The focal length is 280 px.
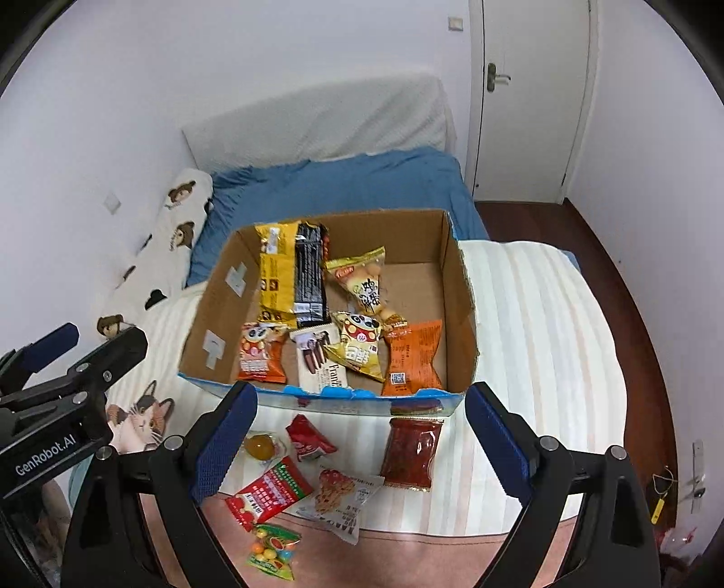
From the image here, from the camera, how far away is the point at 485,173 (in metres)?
1.40

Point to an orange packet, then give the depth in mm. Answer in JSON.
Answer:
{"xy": [414, 353], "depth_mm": 312}

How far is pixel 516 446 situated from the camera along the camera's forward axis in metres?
0.07

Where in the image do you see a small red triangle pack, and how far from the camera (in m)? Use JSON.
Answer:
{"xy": [310, 439], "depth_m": 0.286}

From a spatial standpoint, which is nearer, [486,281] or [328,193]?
[486,281]

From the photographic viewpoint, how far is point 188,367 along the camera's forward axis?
28.7 cm

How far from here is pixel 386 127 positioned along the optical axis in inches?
46.67

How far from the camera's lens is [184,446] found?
2.58 inches

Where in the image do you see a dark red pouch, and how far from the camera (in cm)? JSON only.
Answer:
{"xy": [410, 452], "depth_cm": 27.3}

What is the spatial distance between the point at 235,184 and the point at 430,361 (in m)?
1.36

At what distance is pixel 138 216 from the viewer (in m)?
0.89

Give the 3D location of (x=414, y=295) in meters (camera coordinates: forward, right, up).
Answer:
(0.379, 0.078, 0.015)

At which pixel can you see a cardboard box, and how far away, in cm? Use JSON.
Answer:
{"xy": [459, 290], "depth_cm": 29.0}

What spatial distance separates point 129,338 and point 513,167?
71.68 inches

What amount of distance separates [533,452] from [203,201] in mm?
1368

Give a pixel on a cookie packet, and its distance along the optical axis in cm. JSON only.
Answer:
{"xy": [337, 498], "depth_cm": 25.5}

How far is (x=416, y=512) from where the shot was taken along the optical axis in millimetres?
234

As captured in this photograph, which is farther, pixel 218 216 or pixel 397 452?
pixel 218 216

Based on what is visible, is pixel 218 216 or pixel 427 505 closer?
pixel 427 505

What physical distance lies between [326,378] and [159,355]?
0.33 m

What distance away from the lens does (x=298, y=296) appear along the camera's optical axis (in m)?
0.37

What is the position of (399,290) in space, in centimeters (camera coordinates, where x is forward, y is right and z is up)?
(38.8, 5.8, 2.3)

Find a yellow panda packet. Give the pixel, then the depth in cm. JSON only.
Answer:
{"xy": [360, 344], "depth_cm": 31.6}
